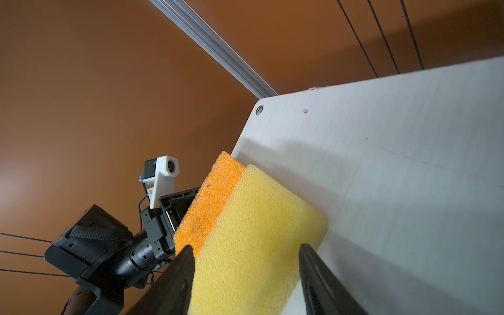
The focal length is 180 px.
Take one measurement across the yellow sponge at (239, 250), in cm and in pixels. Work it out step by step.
Real size ≈ 7.2 cm
Endpoints: (209, 233), (296, 282)
Size in pixels = √((296 - 209)² + (282 - 233)²) = 100 px
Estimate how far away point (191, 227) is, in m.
0.188
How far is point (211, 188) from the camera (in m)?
0.194
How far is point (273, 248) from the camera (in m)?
0.105
